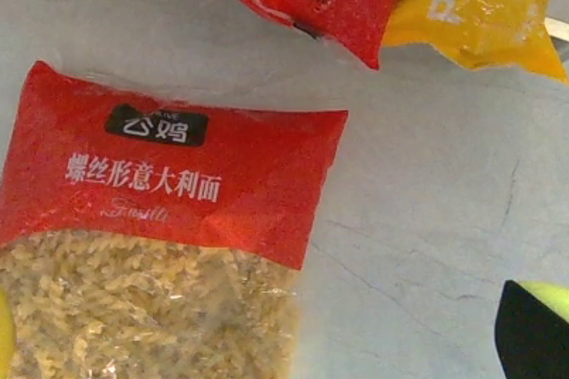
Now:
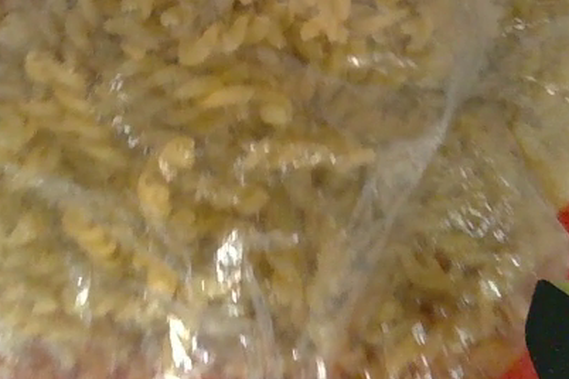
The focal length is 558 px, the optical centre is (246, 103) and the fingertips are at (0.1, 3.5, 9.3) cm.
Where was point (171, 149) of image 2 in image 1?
[92, 326]
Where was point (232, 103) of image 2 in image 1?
[122, 309]
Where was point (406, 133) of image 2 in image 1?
[194, 333]
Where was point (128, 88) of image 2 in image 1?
[81, 296]
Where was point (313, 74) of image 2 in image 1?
[158, 301]
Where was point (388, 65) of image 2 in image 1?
[190, 301]
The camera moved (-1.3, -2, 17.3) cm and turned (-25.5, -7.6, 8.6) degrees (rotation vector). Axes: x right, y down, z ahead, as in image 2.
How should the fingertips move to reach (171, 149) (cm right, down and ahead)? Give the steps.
In image 1: (92, 326)
Lens distortion: too large to triangulate
Depth: about 10.6 cm
Right of the camera = (x - centre x) * depth / focal length = (171 - 246) * 10.6 / 558 = -1.4 cm
Down from the camera = (y - centre y) * depth / focal length = (149 - 103) * 10.6 / 558 = 0.9 cm
From the fingertips = (right, down, depth) - fingertips = (-1.4, 0.9, 10.6) - (0.1, 3.5, 9.3) = (-1.5, -2.6, 1.3) cm
Between the fingers? no
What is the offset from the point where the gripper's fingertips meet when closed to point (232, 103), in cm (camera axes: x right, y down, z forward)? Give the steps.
In image 1: (122, 309)
Lens distortion: too large to triangulate
Depth: about 10.6 cm
Right of the camera = (x - centre x) * depth / focal length = (232 - 246) * 10.6 / 558 = -0.3 cm
Down from the camera = (y - centre y) * depth / focal length = (103 - 103) * 10.6 / 558 = 0.0 cm
From the fingertips = (right, down, depth) - fingertips = (-0.3, 0.0, 10.6) - (0.1, 3.5, 9.3) = (-0.4, -3.5, 1.3) cm
Between the fingers? no
